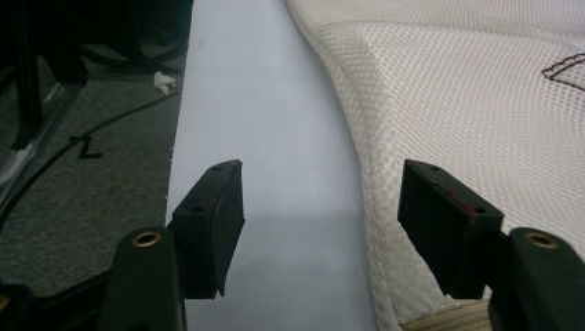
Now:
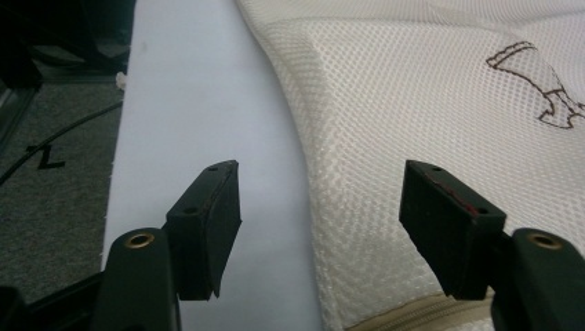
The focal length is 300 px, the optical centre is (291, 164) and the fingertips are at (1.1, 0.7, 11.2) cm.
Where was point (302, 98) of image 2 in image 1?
[357, 97]
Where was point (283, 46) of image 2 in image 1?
[338, 46]
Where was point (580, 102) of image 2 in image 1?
out of view
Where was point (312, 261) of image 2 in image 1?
[365, 255]
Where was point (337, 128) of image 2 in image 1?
[393, 128]
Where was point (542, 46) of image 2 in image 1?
out of view
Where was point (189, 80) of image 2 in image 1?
[242, 76]
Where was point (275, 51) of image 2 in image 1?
[329, 52]
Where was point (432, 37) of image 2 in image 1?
[486, 45]
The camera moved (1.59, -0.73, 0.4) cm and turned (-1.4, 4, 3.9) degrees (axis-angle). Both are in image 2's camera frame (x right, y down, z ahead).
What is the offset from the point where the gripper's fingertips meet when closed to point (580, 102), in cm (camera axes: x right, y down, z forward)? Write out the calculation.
In image 1: out of view, so can't triangulate
Depth ≈ 20.1 cm
Right of the camera ≈ 19.6 cm
Down from the camera ≈ -4.2 cm
From the fingertips = (right, down, depth) − fingertips = (19.6, -4.2, 20.1) − (1.1, 0.7, 11.2) = (18.5, -4.9, 8.9) cm
Between the fingers? no
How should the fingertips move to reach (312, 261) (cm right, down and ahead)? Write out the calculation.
In image 1: (365, 255)
Lens distortion: small
With the camera's turn undone = (365, 255) rotated by (1.4, -4, -3.9) degrees = (348, 241)
Parallax in x = 348 − 312 = 36 px
Pixels from centre = 348 − 291 = 57 px
Depth = (focal length × move right − pixels from centre × move ahead) / parallax = (300 × 1.59 − 57 × 0.4) / 36 = (477 − 22.8) / 36 = 454.2 / 36 = 12.6 cm
Right of the camera = (x − centre x) × depth / focal length = (312 − 291) × 12.6 / 300 = 0.9 cm
Down from the camera = (y − centre y) × depth / focal length = (261 − 164) × 12.6 / 300 = 4.1 cm
From the fingertips = (right, down, depth) − fingertips = (0.9, 4.1, 12.6) − (1.1, 0.7, 11.2) = (-0.2, 3.4, 1.4) cm
Between the fingers? no
